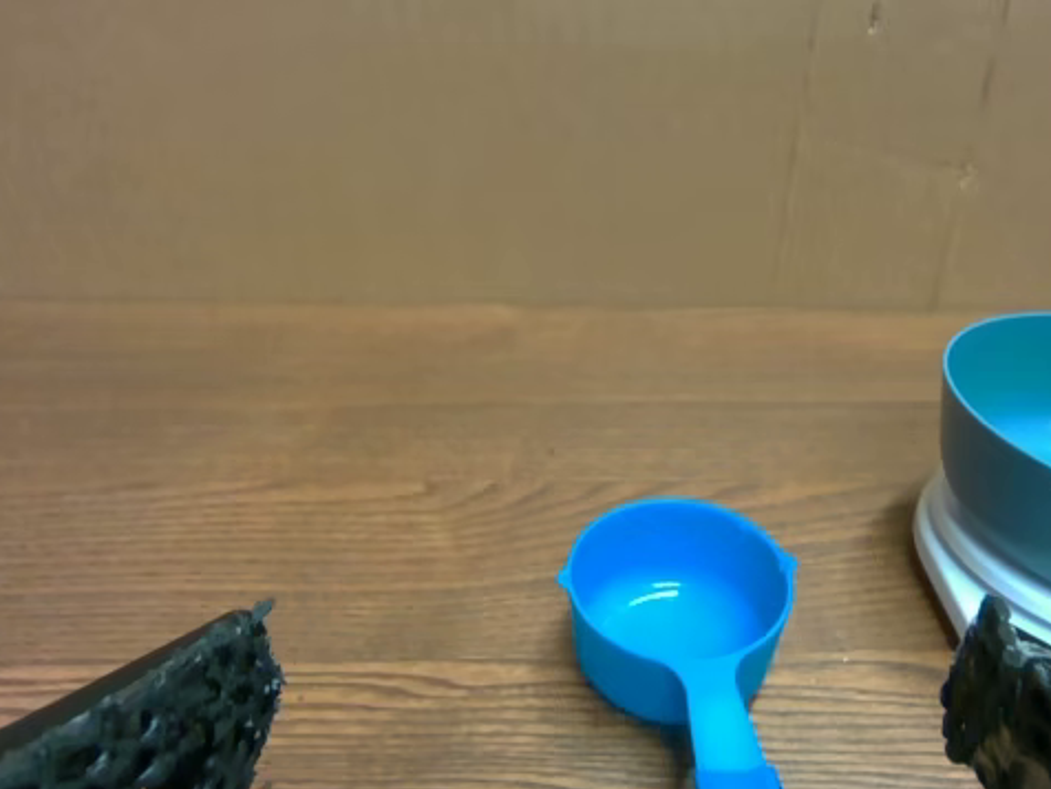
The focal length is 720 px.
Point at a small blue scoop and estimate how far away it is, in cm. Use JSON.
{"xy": [676, 575], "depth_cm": 31.7}
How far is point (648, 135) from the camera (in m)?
0.553
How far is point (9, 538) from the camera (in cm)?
34.8
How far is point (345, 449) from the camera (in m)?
0.422
